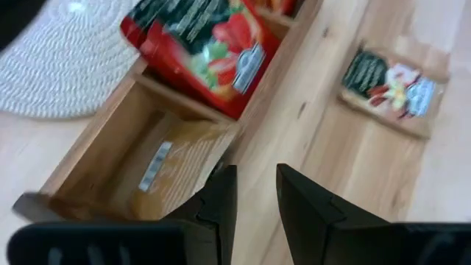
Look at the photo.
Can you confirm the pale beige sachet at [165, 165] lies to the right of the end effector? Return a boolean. false
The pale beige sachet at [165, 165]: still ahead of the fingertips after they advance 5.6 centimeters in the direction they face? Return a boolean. false
